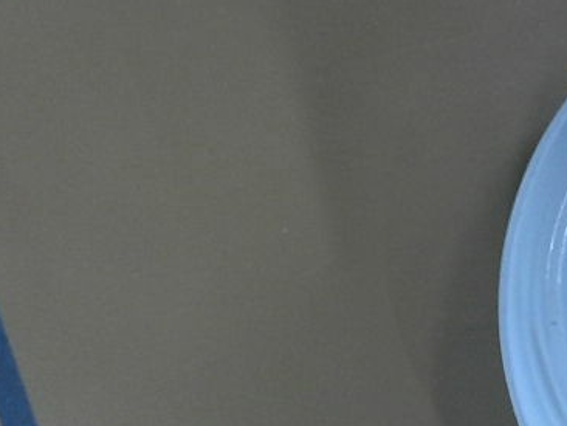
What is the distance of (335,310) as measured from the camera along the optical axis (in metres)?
0.23

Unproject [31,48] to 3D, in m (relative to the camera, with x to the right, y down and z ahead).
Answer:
(-0.075, -0.049, 0.221)

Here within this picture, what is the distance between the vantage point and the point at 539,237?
0.716 feet

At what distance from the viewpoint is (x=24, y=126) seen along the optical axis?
22.3cm

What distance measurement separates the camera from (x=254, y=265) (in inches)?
8.98

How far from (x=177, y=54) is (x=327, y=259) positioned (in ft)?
0.26

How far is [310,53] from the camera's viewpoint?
0.22 m

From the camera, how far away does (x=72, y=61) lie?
22.2 cm

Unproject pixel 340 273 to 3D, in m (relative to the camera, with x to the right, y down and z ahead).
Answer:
(0.018, 0.019, 0.229)

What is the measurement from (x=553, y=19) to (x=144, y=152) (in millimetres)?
137

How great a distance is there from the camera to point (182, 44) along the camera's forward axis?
0.730 ft

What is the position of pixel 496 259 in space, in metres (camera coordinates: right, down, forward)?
(0.069, 0.015, 0.231)

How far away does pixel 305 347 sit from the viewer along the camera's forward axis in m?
0.23

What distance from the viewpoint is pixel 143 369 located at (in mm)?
229

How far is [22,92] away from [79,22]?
0.089ft

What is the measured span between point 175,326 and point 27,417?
0.171 ft

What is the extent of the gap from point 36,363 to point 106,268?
0.116 feet

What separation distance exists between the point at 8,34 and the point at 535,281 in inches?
6.95
